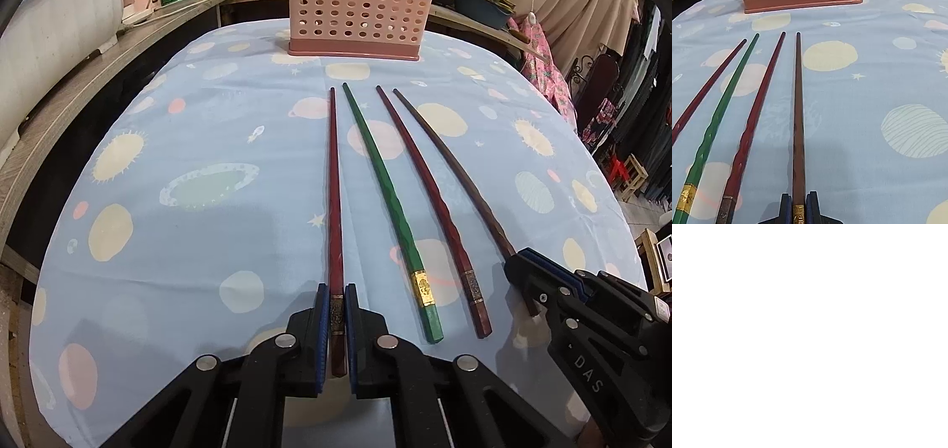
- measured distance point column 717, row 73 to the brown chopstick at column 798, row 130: 0.121 m
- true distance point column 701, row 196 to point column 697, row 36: 0.273 m
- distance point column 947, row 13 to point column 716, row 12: 0.380 m
